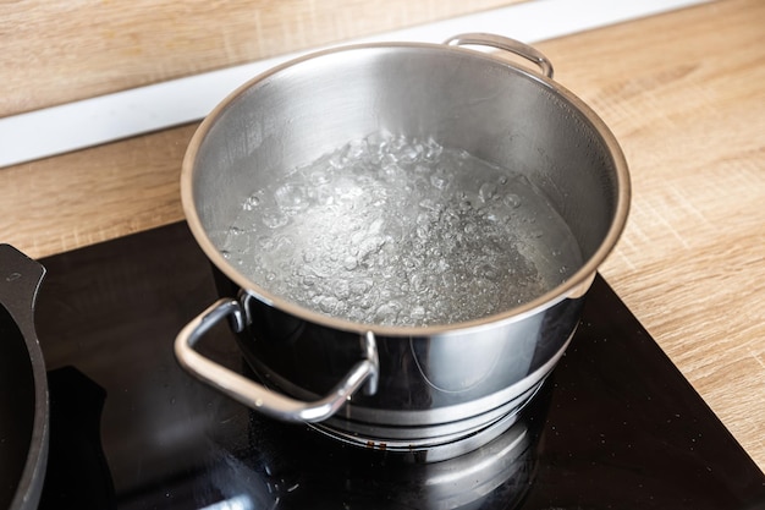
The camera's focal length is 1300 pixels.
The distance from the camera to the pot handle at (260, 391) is 64.8 cm.
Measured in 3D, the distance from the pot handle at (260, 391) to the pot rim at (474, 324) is 11.2 cm.
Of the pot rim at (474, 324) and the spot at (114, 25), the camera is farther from the spot at (114, 25).
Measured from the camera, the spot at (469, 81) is 84.7 cm away.
